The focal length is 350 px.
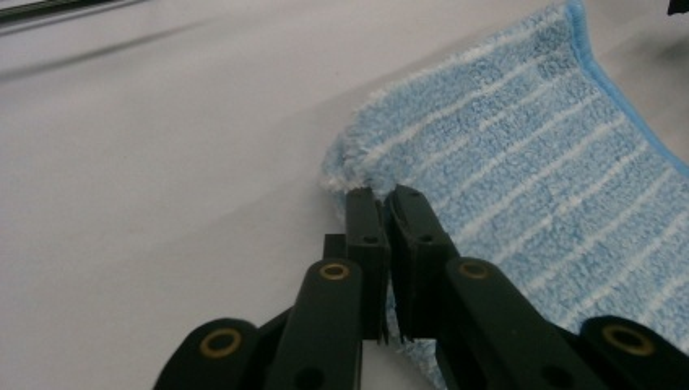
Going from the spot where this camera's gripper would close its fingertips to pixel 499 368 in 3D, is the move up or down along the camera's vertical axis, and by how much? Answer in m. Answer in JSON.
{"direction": "down", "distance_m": 0.016}

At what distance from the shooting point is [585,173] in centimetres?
14.3

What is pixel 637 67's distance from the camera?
7.97 inches

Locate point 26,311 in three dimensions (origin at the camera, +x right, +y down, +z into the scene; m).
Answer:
(-0.093, 0.034, 0.102)

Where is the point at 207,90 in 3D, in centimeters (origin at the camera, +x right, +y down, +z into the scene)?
(-5.6, -4.3, 14.3)

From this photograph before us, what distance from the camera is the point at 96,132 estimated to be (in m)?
0.13

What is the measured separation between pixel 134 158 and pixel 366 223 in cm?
9.5

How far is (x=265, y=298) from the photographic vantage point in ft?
0.38

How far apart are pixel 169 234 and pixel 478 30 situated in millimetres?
181

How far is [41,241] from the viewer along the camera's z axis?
110mm

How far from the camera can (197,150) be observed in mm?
132

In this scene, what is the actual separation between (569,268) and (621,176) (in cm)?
6.2

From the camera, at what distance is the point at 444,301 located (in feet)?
0.23

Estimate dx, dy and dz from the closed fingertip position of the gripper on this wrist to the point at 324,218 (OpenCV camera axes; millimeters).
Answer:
(-17, 1, 17)

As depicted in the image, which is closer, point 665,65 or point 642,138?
point 642,138

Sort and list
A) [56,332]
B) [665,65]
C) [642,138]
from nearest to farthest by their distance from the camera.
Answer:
[56,332], [642,138], [665,65]

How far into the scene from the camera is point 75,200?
117 millimetres

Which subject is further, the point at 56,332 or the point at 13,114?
the point at 13,114

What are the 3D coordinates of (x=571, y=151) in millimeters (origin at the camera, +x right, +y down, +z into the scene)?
(94, -18, 146)

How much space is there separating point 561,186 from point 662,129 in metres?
0.10

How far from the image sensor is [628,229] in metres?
0.14

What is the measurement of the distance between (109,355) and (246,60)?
4.70 inches

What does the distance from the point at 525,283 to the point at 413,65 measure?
0.11 meters

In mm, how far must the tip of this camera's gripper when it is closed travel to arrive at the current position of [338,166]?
22

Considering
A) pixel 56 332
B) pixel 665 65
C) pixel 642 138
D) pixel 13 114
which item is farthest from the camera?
pixel 665 65

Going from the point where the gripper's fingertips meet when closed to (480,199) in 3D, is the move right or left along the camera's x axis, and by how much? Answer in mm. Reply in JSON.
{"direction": "right", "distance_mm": 37}
